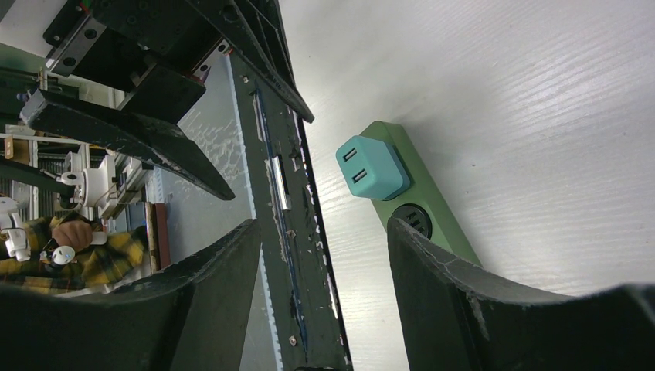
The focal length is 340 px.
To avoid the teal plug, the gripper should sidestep left.
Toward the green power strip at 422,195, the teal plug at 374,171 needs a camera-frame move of 4.0 centimetres to the right, 1.6 centimetres down and 2.7 centimetres forward.
